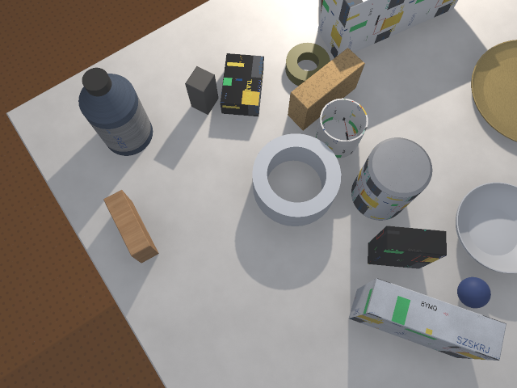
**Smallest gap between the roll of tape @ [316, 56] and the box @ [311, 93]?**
~6mm.

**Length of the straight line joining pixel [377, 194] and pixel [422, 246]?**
~76mm.

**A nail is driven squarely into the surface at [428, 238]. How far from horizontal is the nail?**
~90°.

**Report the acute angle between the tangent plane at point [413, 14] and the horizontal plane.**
~90°.

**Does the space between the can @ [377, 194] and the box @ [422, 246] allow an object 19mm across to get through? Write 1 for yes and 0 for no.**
1

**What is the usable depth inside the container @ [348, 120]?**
~55mm.

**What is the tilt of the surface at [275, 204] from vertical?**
~89°.

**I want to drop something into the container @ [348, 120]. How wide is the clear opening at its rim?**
~59mm.

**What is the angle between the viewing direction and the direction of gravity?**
~18°.

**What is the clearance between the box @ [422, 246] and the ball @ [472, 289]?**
~48mm.

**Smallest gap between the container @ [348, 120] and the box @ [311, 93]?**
~9mm.

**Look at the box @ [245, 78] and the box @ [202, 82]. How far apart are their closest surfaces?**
~7mm.

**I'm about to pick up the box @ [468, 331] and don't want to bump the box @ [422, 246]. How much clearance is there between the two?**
~36mm.

